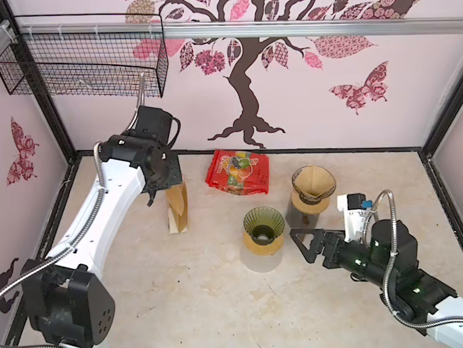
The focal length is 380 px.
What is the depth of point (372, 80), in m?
1.11
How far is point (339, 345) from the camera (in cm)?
85.1
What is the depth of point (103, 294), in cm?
50.0
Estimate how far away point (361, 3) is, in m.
0.93
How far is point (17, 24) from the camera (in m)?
0.92
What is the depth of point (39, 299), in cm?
47.1
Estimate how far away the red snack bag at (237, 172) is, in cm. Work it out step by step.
Opposite edges: (206, 172), (268, 172)
Physical size ≈ 18.6 cm
Size in pixels = 268 − 206 = 62 px
Depth = focal length × physical size / size in pixels = 380 × 18.6 / 62 = 114.0 cm
